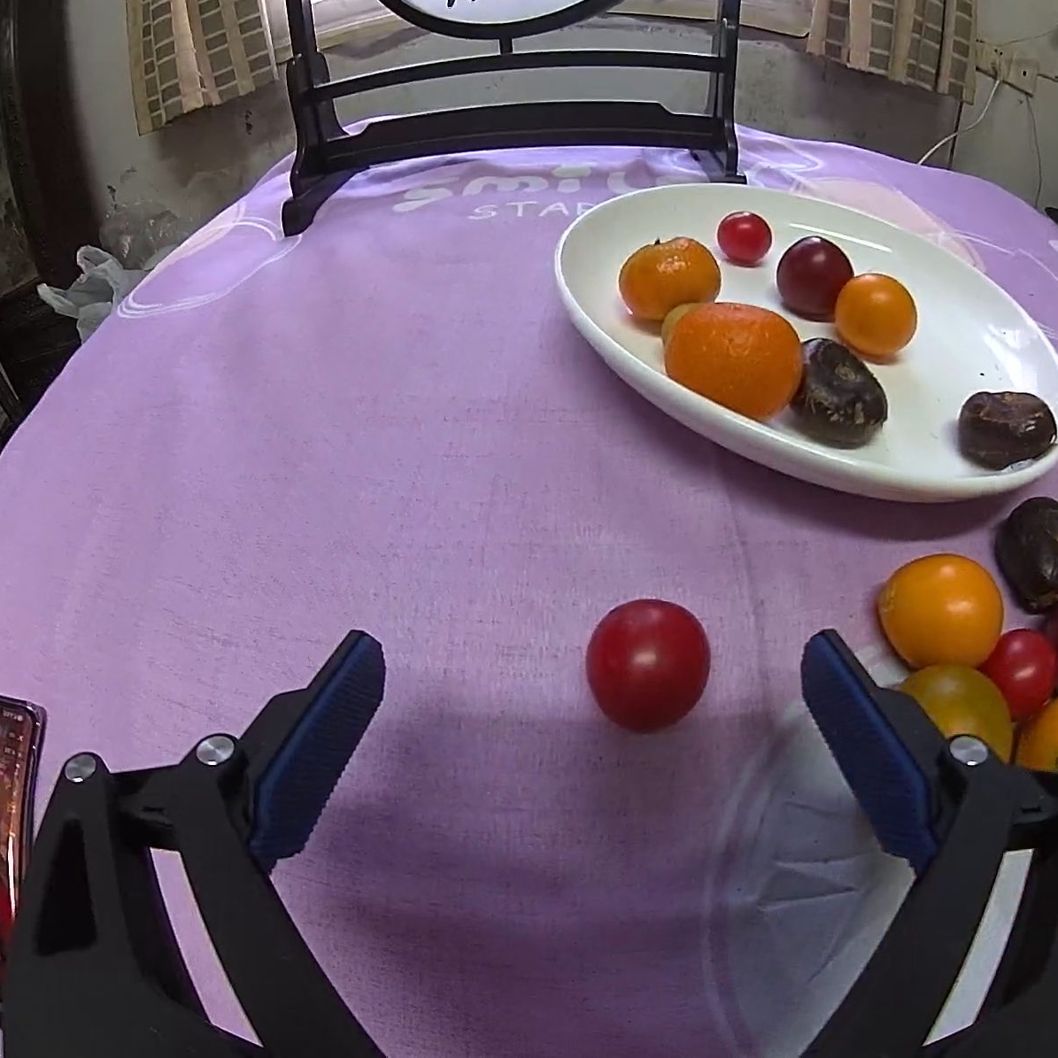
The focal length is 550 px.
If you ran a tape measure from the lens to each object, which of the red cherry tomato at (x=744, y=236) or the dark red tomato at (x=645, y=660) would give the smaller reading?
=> The dark red tomato.
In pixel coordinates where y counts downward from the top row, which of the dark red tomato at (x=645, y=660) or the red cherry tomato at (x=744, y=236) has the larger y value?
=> The dark red tomato.
